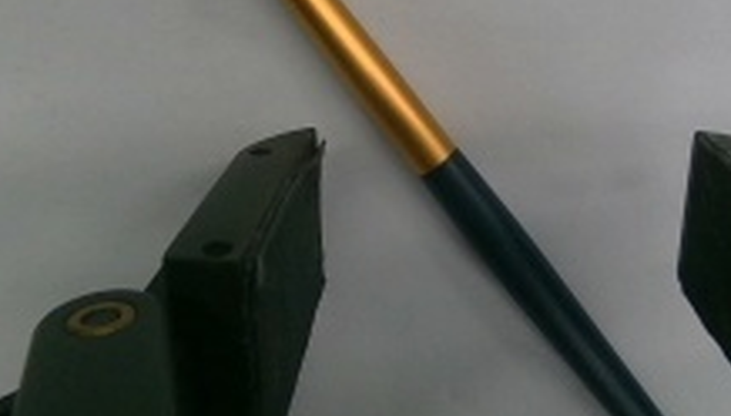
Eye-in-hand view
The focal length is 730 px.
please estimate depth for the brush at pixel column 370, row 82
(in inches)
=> 4.3 inches.
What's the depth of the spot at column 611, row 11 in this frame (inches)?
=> 4.6 inches.
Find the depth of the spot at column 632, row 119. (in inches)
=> 4.7 inches.
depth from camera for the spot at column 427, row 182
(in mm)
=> 114 millimeters.
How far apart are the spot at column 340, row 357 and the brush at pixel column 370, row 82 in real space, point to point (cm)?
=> 4.5 centimeters.
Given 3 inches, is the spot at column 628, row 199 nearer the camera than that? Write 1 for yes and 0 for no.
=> 0
